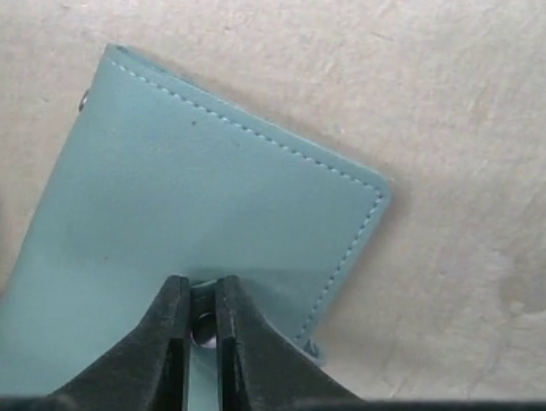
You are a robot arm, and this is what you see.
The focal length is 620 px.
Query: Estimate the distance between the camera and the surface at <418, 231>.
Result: 16.0 cm
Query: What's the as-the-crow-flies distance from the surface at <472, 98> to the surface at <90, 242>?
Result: 10.3 cm
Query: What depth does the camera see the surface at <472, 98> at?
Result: 15.1 cm
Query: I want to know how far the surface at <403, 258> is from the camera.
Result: 16.2 cm
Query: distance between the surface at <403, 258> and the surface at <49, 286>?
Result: 9.5 cm
